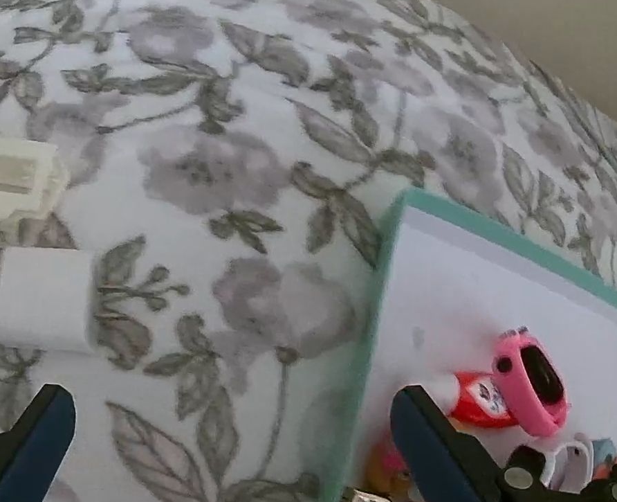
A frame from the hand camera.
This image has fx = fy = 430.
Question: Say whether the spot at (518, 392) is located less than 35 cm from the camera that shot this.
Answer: yes

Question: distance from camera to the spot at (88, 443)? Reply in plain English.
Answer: Looks like 15 cm.

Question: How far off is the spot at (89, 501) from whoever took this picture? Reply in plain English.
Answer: It's about 14 cm away.

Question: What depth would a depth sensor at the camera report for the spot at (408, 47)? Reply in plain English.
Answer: Close to 31 cm.

